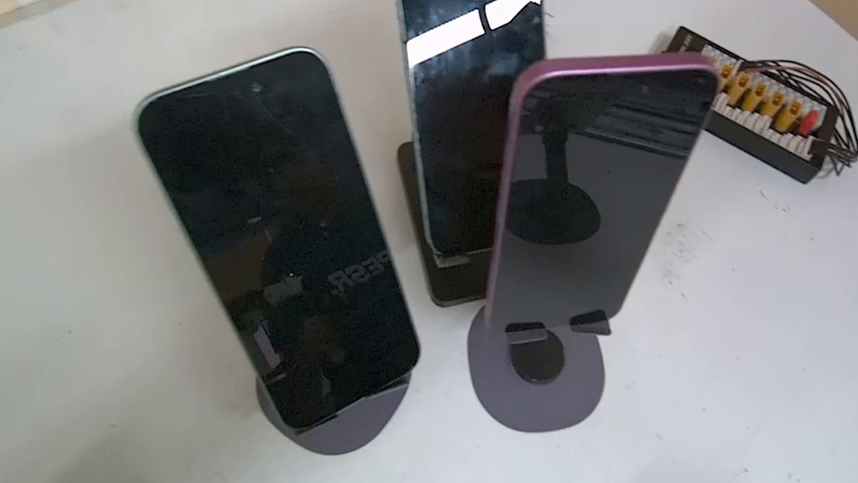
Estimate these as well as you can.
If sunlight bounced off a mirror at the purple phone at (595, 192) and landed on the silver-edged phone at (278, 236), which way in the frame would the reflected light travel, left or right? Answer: left
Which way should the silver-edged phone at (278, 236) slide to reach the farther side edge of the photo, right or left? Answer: right
